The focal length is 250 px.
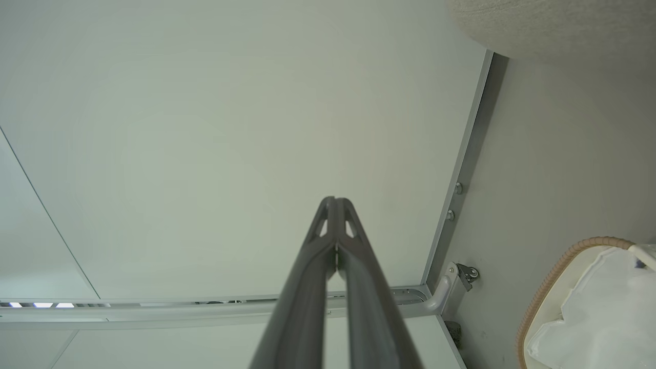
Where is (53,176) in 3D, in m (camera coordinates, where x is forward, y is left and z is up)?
(0.606, 0.697, 0.020)

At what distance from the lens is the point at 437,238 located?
831mm

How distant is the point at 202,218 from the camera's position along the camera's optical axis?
28.01 inches

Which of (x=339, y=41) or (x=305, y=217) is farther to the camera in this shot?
(x=305, y=217)

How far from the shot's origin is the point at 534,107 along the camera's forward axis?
0.533m

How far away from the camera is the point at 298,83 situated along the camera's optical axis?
0.579m

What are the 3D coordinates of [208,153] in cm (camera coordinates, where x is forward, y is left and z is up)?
(63.1, 29.8, 7.7)

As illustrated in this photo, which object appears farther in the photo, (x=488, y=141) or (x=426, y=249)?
(x=426, y=249)

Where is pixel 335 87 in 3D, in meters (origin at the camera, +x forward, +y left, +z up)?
(0.588, -0.020, 0.227)

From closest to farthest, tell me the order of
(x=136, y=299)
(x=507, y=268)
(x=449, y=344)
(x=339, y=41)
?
(x=339, y=41)
(x=507, y=268)
(x=449, y=344)
(x=136, y=299)

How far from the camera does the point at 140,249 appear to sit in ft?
2.435

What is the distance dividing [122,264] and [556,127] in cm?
118.7

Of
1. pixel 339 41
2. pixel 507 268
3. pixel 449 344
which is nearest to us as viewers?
pixel 339 41

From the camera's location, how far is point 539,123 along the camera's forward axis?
1.703 feet

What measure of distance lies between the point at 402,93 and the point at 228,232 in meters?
0.613

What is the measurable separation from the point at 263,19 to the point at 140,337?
35.05 inches

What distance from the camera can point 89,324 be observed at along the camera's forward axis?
27.62 inches

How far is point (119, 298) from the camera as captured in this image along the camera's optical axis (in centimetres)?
83.0

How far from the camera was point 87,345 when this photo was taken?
0.654 meters

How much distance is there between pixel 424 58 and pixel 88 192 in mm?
905

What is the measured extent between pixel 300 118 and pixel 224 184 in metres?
0.271

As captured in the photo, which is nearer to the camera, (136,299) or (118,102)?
(118,102)

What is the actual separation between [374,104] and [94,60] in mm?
623
